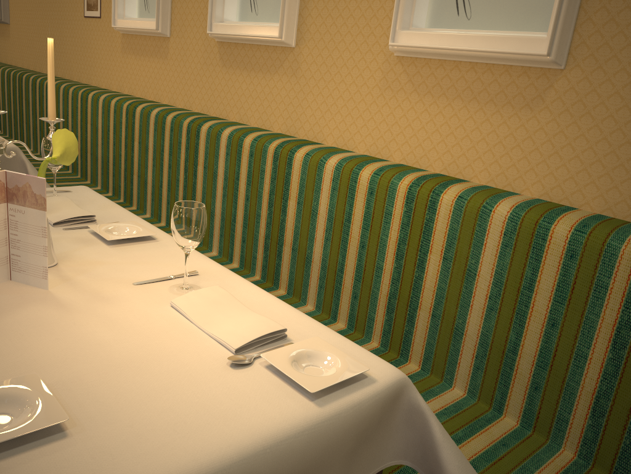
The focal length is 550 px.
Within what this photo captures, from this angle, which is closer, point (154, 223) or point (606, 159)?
point (606, 159)

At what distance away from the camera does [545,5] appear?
176 cm

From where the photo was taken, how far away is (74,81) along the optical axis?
14.8ft

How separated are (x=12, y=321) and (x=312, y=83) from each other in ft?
5.62

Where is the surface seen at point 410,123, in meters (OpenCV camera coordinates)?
(0.37, -0.44, 2.11)

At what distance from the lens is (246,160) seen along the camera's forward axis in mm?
2608

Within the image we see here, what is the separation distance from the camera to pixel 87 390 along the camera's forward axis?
3.12 feet

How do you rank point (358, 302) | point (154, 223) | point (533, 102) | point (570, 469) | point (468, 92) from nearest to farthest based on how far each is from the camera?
point (570, 469), point (533, 102), point (468, 92), point (358, 302), point (154, 223)

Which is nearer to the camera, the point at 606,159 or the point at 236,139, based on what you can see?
the point at 606,159

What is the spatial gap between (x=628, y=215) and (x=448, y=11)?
3.21 ft

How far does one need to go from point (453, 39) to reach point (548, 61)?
35cm

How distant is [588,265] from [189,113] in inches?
90.5

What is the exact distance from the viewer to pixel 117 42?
3881mm

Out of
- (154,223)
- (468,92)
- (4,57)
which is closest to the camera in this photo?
(468,92)

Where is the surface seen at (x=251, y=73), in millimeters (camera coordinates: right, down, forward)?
(-327, -835, 2799)

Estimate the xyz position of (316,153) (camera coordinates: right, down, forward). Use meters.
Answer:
(0.00, -0.35, 2.30)

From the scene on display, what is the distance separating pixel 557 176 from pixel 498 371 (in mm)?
646

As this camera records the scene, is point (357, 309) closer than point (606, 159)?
No

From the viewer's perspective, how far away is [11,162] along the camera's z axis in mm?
2984

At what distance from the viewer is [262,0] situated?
9.13ft

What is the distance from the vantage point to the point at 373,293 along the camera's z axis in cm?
211

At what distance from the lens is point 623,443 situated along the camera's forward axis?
1.49m

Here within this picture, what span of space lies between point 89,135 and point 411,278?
2964 millimetres
